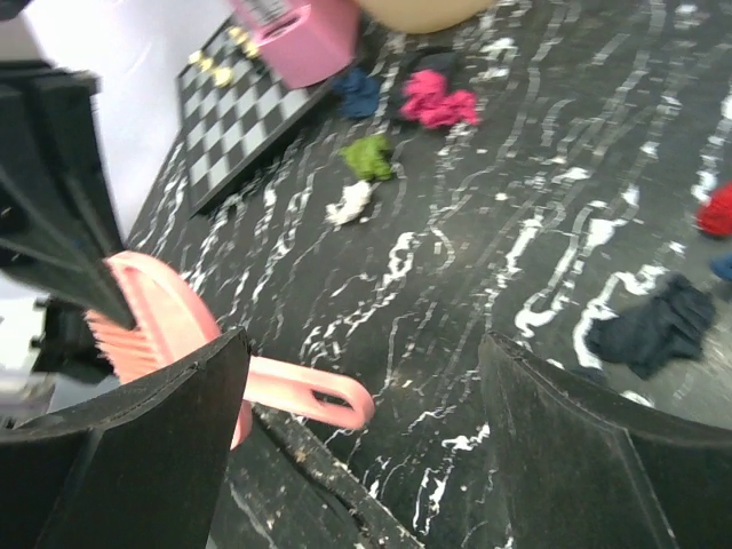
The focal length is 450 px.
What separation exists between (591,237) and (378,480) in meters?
0.241

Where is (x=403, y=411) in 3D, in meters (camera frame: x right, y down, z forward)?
(0.029, 0.105, 0.355)

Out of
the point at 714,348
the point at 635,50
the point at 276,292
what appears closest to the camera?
the point at 714,348

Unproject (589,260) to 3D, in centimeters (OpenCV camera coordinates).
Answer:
(15.0, -1.3, 30.0)

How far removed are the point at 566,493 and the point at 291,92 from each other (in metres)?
0.536

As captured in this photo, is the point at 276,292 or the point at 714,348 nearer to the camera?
the point at 714,348

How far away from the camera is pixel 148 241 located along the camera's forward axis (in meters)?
0.702

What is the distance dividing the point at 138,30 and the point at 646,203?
748 mm

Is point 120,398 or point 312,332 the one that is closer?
point 120,398

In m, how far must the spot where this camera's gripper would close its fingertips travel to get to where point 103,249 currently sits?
0.155

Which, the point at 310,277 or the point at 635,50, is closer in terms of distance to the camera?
the point at 635,50

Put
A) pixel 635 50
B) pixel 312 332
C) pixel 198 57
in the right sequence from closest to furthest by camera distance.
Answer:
pixel 635 50 < pixel 312 332 < pixel 198 57

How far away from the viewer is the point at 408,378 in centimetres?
36.0

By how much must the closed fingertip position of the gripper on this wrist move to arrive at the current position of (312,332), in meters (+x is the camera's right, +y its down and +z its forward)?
(-0.051, 0.032, 0.287)

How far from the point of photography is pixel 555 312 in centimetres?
30.5

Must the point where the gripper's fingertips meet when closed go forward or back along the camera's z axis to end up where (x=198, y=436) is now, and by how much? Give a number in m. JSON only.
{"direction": "back", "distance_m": 0.045}

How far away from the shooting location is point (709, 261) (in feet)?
0.852

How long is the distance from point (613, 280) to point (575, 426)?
242 millimetres

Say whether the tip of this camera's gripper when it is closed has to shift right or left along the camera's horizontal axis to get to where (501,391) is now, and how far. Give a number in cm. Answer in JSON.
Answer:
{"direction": "right", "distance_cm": 3.8}

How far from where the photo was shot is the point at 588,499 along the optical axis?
0.249ft

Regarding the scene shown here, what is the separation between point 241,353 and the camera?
141 millimetres

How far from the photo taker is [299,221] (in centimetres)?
49.3

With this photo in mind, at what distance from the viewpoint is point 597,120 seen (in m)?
0.322

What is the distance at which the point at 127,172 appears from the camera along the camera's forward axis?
2.476 ft

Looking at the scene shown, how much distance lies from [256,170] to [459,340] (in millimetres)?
360

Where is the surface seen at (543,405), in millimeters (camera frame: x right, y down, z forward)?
(37, 27, 94)

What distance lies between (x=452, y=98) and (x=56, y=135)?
302 millimetres
